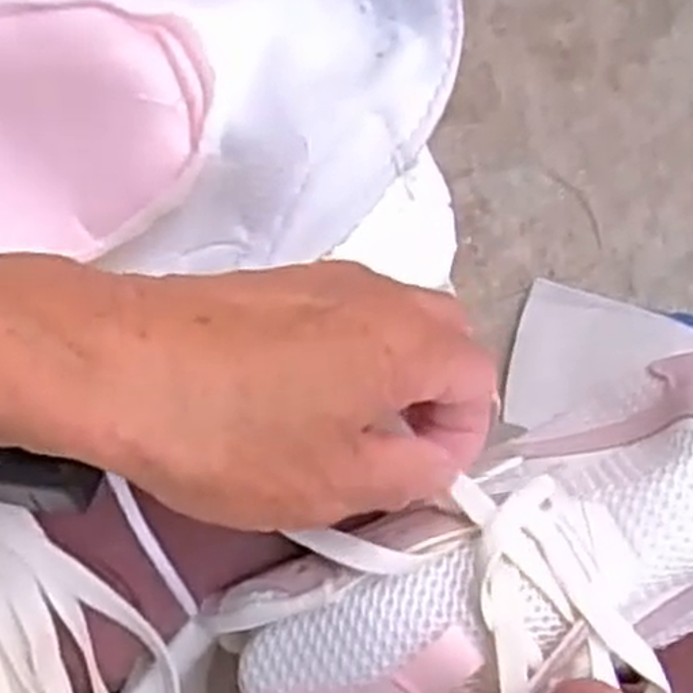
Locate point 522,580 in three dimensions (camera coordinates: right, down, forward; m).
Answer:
(0.052, 0.069, 0.306)

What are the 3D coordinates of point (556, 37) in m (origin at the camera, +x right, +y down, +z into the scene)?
(0.157, -0.232, 0.777)

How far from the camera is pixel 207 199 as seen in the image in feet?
1.087

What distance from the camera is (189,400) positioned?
0.233 m

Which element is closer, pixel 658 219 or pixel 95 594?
pixel 95 594

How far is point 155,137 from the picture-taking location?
0.329 metres

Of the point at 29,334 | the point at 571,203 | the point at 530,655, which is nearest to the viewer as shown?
the point at 29,334

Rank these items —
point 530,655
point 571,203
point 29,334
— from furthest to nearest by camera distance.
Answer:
point 571,203 → point 530,655 → point 29,334

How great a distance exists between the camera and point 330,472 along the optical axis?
0.832 ft

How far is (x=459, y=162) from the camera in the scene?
2.485 feet

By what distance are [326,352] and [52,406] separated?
61mm

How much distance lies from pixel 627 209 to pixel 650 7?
0.538 ft

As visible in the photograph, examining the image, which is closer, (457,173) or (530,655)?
(530,655)

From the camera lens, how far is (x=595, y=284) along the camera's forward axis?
722mm

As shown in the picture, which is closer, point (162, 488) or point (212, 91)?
point (162, 488)

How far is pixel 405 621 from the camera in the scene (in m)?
0.311

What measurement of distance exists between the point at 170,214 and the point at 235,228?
2.4 cm

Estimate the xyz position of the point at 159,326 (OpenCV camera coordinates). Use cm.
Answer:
(-4.1, -0.4, 24.0)

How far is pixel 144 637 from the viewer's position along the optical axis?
13.02 inches

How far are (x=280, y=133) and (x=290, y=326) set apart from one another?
8.9 cm

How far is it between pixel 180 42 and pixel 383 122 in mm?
70

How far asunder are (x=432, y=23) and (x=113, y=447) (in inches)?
6.11

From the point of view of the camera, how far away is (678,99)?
0.761 metres
